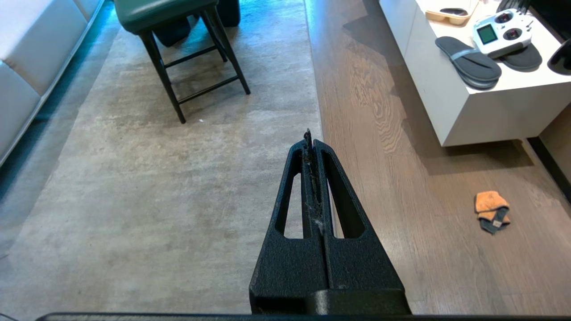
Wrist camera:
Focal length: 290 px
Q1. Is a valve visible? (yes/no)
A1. No.

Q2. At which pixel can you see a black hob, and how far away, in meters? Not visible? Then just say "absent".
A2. absent

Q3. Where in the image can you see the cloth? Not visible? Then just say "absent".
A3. x=490, y=210

